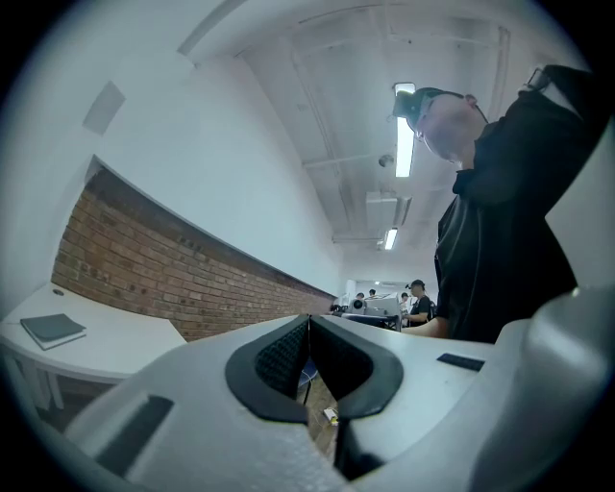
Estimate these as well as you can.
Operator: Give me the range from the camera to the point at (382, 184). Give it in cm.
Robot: 233.9 cm.
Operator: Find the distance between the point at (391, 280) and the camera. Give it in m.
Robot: The point at (391, 280) sits about 4.006 m away.
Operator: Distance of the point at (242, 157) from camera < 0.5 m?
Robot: no
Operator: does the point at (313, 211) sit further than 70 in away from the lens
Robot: yes
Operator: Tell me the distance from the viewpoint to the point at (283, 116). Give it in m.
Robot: Its depth is about 1.504 m.
